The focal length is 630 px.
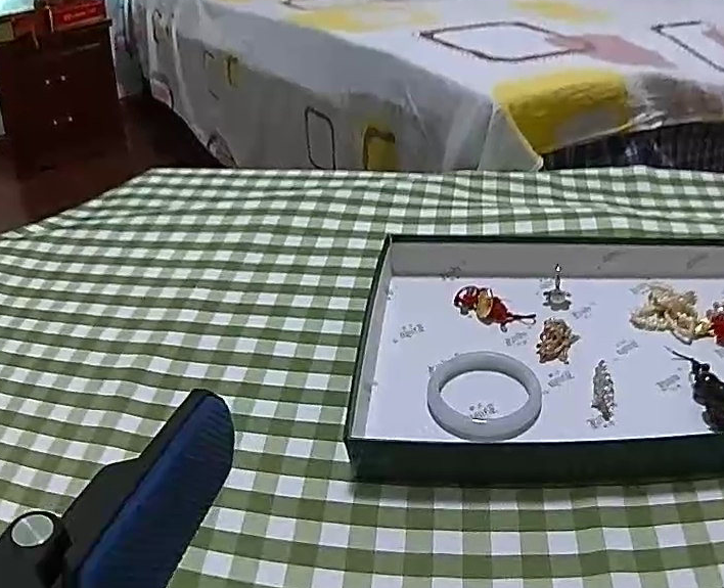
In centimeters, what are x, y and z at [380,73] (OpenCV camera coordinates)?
(2.0, -30.1, 83.1)

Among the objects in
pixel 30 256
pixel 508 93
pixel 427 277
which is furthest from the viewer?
pixel 508 93

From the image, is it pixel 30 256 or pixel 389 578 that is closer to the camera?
pixel 389 578

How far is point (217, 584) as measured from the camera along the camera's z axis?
28.8cm

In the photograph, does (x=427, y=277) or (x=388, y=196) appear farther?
(x=388, y=196)

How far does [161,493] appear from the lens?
0.306 ft

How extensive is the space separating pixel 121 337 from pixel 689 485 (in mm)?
396

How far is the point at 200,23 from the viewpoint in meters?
1.450

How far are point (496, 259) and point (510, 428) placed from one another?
6.61 inches

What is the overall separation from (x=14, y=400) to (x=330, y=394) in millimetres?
232

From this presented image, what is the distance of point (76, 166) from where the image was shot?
2.059 metres

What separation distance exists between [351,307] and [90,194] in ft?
5.494

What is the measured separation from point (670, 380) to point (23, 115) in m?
2.154

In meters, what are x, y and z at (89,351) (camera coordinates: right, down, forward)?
(-0.207, 0.047, 0.444)

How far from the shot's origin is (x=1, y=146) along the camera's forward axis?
218.3 centimetres

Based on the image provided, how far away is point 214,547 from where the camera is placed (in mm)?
306

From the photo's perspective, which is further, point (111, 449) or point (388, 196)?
point (388, 196)

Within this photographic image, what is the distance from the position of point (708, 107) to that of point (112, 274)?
2.886 feet

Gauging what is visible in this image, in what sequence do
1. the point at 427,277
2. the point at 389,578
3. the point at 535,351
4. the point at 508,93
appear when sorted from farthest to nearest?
the point at 508,93, the point at 427,277, the point at 535,351, the point at 389,578

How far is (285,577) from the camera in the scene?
11.46 inches

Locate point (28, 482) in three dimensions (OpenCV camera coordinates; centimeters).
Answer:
(-21.2, 11.9, 34.1)

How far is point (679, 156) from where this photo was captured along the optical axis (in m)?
0.869

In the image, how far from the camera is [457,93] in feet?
2.324
